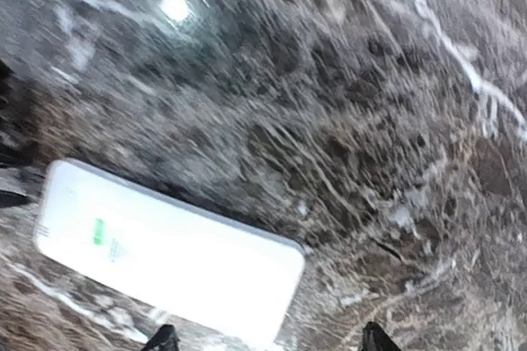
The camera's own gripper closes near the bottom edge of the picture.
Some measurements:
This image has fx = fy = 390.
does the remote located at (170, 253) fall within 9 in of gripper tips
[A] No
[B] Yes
B
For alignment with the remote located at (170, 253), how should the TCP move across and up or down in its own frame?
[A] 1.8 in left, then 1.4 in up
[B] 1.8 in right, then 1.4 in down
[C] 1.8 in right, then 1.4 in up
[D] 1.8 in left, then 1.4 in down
D
